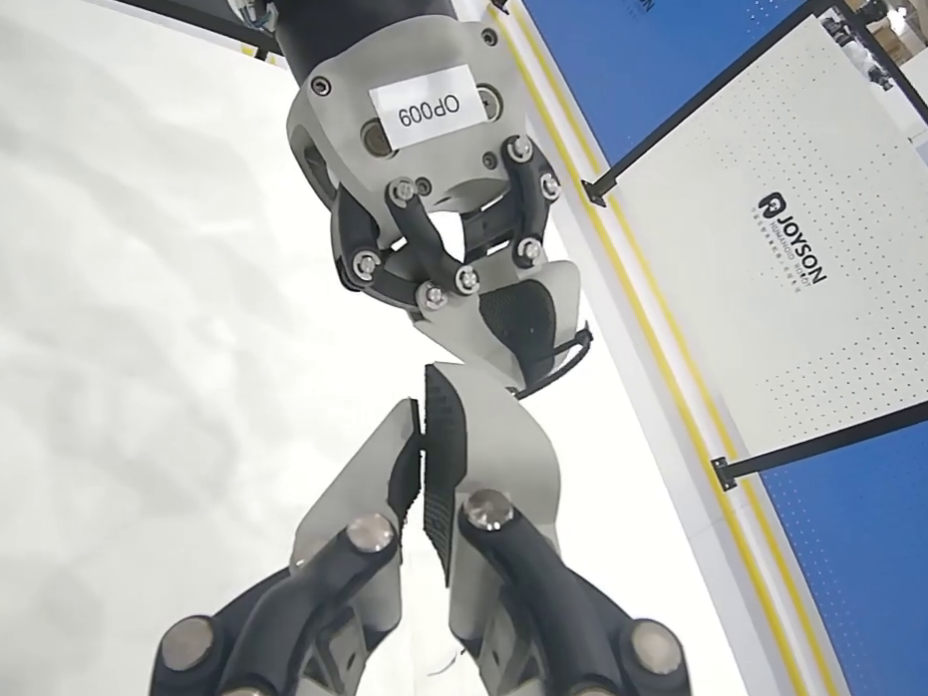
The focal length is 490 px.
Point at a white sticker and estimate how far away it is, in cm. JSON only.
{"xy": [440, 103], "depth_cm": 14.6}
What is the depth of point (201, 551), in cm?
24.0
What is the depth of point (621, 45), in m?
1.599
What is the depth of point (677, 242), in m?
1.448
